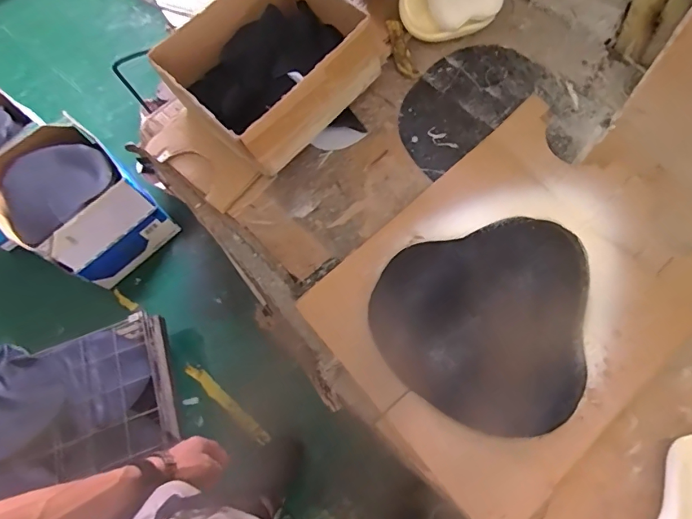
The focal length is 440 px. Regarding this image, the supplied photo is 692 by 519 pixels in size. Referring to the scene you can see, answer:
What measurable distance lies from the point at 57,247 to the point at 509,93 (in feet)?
4.782

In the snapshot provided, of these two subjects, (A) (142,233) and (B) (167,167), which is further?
(A) (142,233)

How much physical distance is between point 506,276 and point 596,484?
33.0 centimetres

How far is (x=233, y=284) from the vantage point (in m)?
1.679

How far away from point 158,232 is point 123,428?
0.702 metres

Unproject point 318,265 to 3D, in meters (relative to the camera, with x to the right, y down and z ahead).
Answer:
(-0.044, 0.011, 0.815)

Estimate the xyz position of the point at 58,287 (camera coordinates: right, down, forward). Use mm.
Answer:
(-1259, 124, 2166)

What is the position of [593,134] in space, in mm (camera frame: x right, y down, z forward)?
(483, -243, 796)

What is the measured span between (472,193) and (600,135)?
0.932 ft

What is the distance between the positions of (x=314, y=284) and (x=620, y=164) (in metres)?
0.597

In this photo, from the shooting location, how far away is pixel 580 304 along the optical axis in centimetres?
66.1

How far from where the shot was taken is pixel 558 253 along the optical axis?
2.326ft

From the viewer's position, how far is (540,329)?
66.2 cm

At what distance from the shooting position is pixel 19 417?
1.550m

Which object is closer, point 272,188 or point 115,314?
point 272,188

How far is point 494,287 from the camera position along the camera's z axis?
711mm

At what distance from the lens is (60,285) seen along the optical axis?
2.171 meters

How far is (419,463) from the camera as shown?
2.188 feet

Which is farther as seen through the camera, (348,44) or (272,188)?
(272,188)

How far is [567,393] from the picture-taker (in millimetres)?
619

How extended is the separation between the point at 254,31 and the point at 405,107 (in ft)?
1.079

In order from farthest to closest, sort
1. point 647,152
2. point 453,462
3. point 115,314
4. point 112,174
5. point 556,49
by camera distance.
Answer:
point 115,314 → point 112,174 → point 556,49 → point 647,152 → point 453,462

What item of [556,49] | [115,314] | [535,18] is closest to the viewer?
[556,49]
